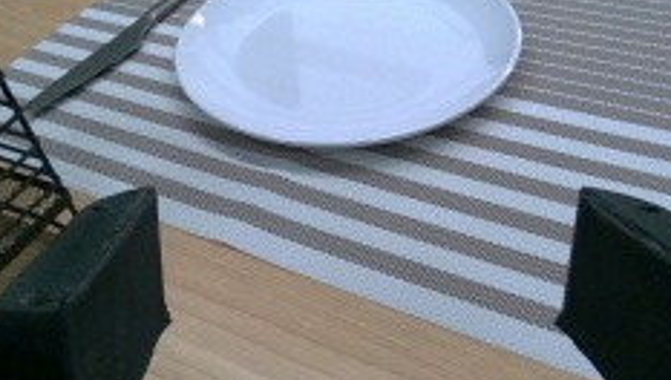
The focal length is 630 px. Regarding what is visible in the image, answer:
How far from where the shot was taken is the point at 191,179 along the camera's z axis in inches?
12.48

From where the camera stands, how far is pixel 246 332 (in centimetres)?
25.3

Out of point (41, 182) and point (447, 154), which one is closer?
point (41, 182)

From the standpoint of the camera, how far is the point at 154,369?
0.243m

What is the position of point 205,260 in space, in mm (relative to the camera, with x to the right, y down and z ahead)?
(-59, 32, 280)

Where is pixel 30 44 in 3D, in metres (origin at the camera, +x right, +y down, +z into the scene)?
(-0.213, -0.101, 0.426)

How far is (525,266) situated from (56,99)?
0.282 metres

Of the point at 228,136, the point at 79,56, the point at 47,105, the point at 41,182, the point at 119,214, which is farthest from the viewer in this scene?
the point at 79,56

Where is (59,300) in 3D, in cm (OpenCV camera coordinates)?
(-3.0, 1.2, 6.6)

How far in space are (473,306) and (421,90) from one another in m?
0.138

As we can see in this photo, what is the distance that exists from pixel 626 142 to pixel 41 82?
1.126ft

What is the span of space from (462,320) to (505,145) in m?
0.107

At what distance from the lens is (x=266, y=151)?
328mm

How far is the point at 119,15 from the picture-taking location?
1.454 feet

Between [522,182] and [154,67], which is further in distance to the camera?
[154,67]

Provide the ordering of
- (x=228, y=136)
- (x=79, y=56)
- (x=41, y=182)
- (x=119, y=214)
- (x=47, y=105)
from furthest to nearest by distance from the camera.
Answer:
(x=79, y=56) > (x=47, y=105) > (x=228, y=136) > (x=41, y=182) > (x=119, y=214)

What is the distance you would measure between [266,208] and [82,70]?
17.5 cm

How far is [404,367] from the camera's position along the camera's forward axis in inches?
9.34

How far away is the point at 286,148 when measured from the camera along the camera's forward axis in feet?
1.074

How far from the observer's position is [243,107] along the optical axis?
0.341m

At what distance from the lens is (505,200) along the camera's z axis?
292 millimetres

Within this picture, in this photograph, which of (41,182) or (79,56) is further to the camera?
(79,56)

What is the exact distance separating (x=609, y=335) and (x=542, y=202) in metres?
0.205
